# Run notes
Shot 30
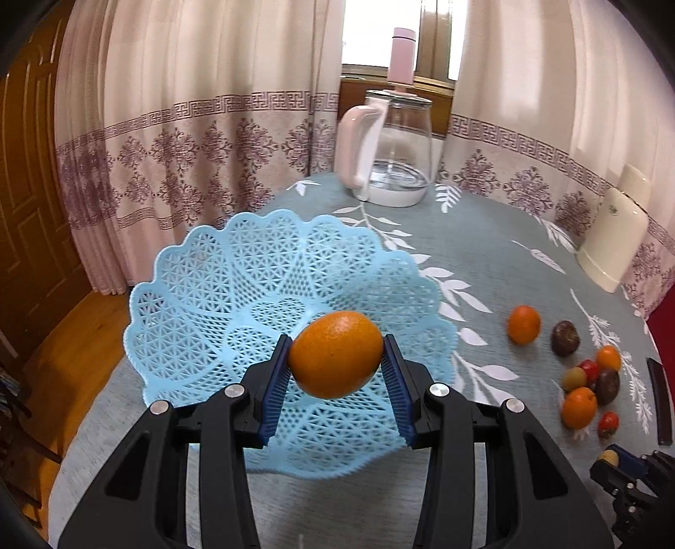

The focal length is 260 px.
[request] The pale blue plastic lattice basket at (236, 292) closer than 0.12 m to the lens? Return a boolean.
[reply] False
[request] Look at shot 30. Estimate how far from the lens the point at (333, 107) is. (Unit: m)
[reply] 0.535 m.
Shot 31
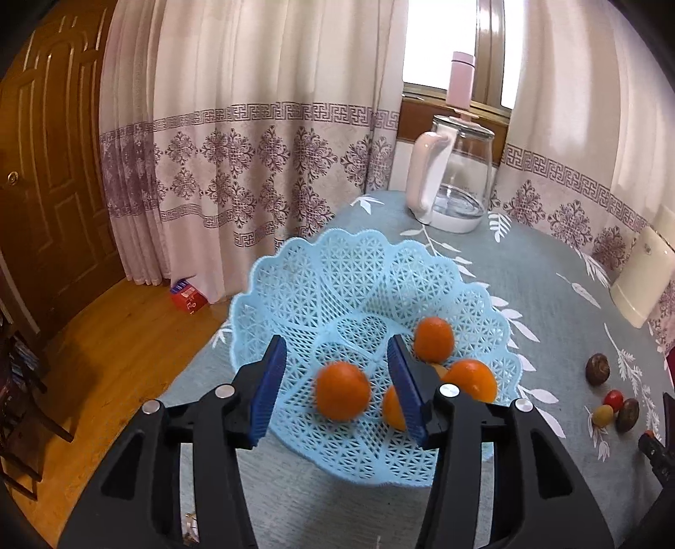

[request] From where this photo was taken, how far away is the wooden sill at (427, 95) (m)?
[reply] 0.571 m.
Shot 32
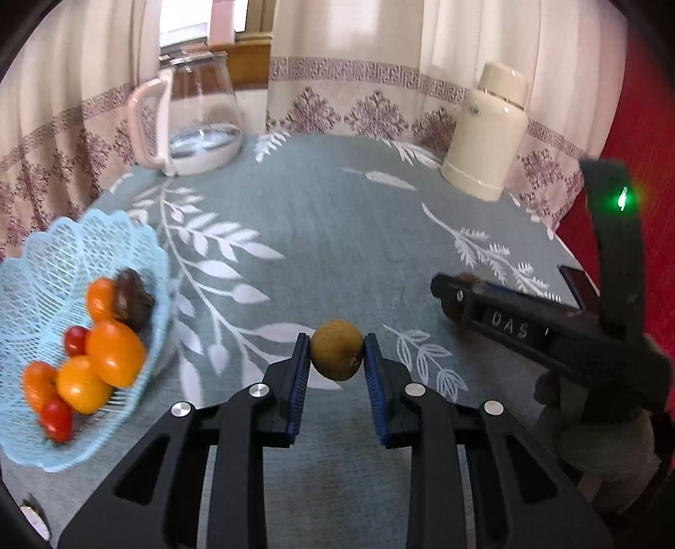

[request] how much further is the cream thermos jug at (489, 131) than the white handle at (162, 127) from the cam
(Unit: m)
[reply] 0.046 m.
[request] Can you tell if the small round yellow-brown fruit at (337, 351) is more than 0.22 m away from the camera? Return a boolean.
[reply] False
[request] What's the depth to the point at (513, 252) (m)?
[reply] 0.281 m.
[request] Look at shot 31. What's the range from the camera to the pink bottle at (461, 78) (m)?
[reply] 0.443 m.
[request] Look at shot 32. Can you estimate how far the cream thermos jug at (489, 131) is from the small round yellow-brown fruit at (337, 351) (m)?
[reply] 0.417 m.
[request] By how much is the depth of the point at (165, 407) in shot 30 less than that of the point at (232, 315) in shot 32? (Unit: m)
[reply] 0.116 m.
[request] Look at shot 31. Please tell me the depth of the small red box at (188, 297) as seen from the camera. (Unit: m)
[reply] 1.137 m.
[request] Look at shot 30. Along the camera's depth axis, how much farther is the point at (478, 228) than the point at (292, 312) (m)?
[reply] 0.163 m.
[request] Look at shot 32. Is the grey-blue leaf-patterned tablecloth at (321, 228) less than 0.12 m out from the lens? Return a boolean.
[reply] False
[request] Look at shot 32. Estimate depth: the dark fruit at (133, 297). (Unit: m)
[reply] 0.125 m.
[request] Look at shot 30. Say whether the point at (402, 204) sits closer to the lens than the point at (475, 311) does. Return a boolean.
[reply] False
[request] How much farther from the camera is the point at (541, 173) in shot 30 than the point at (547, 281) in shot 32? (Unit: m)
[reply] 0.193 m.
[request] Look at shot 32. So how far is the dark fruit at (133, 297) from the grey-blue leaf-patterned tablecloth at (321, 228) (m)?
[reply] 0.185 m.
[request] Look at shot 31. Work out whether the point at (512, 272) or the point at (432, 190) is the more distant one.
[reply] The point at (432, 190).
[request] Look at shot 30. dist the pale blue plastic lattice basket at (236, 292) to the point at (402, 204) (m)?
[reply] 0.315 m.
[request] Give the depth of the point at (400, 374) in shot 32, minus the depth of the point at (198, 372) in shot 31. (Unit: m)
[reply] -0.093 m.
